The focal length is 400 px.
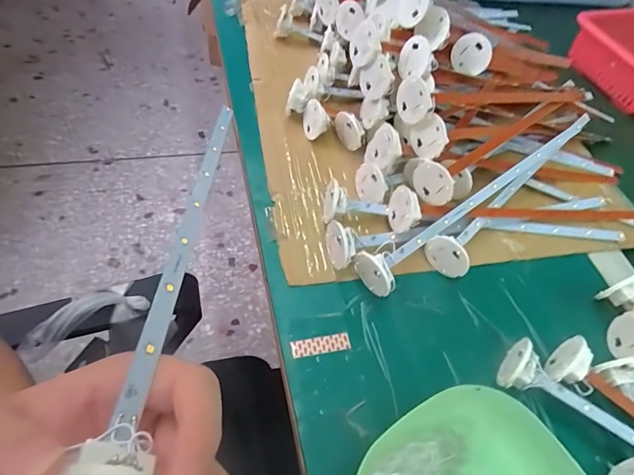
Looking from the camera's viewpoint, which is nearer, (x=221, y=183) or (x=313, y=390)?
(x=313, y=390)

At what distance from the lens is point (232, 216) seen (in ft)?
4.289

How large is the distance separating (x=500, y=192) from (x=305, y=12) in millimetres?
358

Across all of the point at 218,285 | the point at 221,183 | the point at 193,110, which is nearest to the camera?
the point at 218,285

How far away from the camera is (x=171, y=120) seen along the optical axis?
157.9 cm

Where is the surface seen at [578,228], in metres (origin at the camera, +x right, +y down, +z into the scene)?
(0.253, -0.009, 0.391)

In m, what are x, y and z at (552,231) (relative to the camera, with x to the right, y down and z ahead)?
(0.226, -0.006, 0.386)

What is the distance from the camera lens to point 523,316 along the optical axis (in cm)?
34.0

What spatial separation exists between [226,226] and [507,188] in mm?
1011

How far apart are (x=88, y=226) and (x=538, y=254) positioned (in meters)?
1.249

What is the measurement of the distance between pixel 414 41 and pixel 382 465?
346mm

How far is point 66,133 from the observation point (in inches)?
56.73

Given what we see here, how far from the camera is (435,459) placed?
262 millimetres

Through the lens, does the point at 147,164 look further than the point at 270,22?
Yes

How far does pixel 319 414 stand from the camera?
0.899ft

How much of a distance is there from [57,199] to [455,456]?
139.5cm

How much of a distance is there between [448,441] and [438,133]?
0.782 ft

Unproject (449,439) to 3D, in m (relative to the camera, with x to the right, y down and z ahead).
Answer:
(0.089, 0.136, 0.269)

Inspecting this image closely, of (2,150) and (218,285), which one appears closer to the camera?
(218,285)

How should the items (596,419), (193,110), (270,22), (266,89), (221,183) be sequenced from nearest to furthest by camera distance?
(596,419), (266,89), (270,22), (221,183), (193,110)

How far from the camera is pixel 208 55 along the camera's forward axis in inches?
74.02

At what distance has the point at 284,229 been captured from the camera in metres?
0.356

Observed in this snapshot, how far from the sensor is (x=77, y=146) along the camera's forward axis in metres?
1.407
